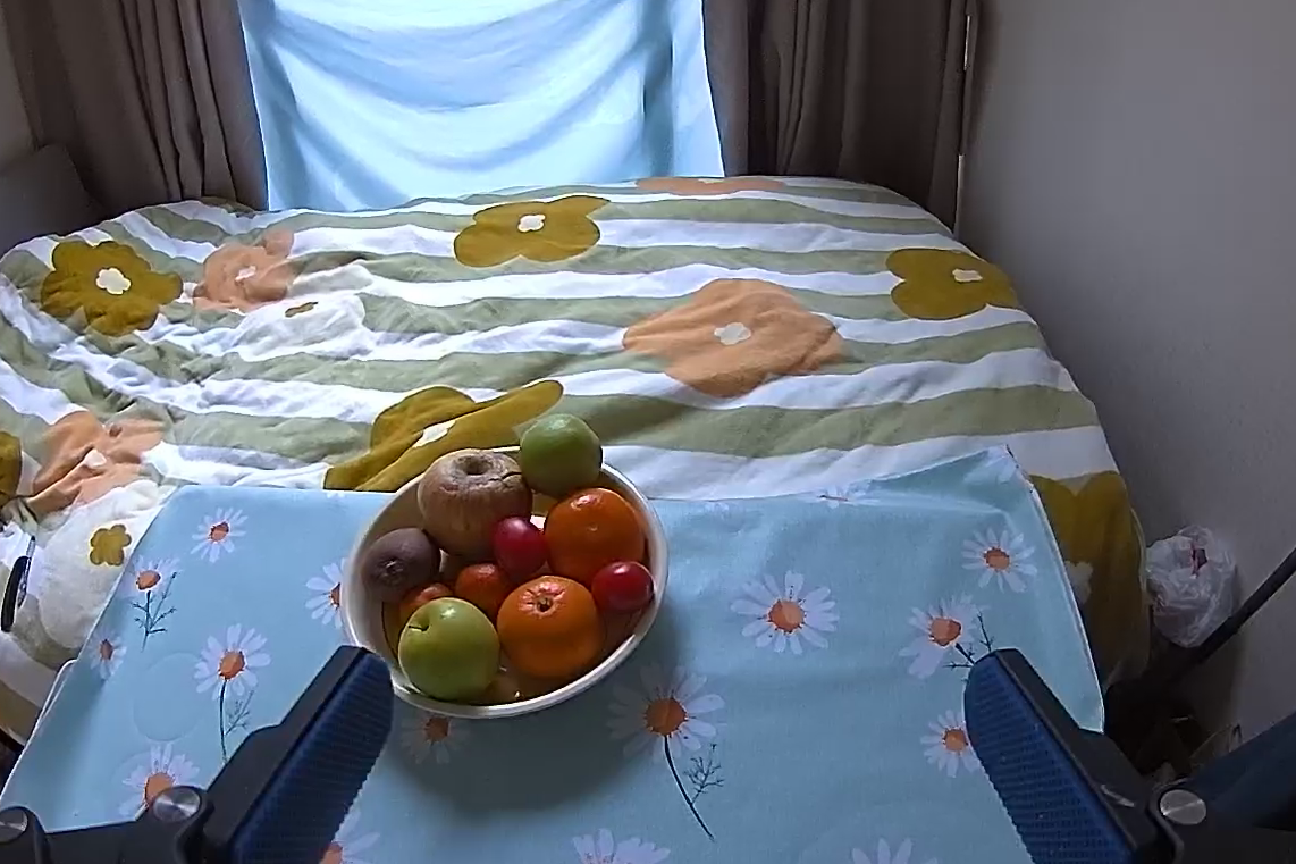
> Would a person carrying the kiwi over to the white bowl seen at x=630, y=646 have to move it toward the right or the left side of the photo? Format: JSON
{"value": "right"}
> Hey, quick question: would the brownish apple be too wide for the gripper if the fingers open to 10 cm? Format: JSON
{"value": false}
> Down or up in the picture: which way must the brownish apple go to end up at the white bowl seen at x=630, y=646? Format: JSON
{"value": "down"}
